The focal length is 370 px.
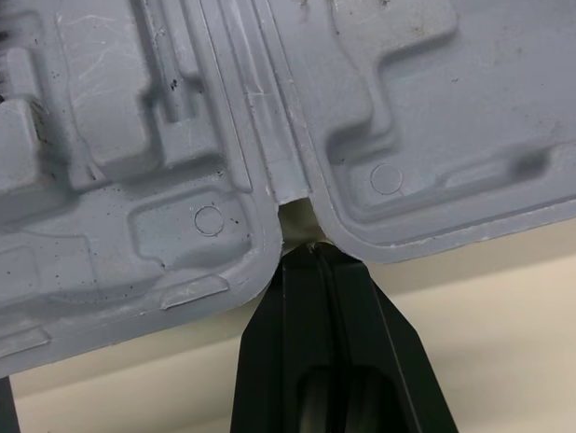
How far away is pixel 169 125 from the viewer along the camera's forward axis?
0.095 meters

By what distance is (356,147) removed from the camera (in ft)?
0.310

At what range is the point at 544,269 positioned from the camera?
0.350 ft

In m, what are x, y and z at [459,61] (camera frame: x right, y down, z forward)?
(0.047, -0.042, 0.099)

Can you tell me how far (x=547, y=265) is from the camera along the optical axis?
10.7 cm

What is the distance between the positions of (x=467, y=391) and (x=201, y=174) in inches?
3.85

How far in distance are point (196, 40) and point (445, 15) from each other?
0.219 ft

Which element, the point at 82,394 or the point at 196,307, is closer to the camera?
the point at 196,307

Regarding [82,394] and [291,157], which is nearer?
[291,157]

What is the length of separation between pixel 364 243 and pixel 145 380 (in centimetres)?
8.1

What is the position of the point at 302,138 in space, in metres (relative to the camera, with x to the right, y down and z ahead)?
(0.003, -0.019, 0.087)

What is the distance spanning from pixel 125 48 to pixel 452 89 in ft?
0.288

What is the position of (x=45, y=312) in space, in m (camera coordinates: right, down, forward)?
(-0.061, 0.024, 0.089)

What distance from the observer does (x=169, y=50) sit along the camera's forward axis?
9.5 cm

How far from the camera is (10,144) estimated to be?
0.306 ft

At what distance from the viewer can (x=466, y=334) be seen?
0.106 m

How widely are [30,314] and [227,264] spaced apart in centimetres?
5.3

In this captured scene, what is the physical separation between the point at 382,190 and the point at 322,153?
0.067 feet

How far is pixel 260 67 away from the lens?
0.295 feet

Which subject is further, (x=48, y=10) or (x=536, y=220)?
(x=48, y=10)

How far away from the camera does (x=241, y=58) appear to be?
0.296 feet
